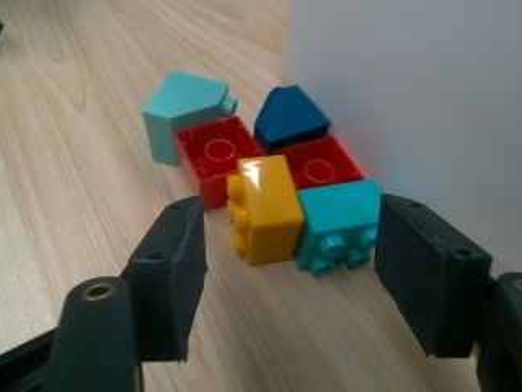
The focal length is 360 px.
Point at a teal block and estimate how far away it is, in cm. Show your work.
Location: (190, 102)
Opposite edges: (149, 141), (215, 81)
Size in the image = sqrt((215 - 149)**2 + (141 - 81)**2) = 89 px
Actual size ~ 4.2 cm
Depth = focal length * actual size / size in the image = 360 * 4.2 / 89 = 17.0 cm
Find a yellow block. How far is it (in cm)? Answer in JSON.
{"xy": [263, 206], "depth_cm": 12.8}
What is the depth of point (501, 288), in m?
0.064
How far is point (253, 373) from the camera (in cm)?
12.3
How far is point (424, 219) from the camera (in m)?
0.081
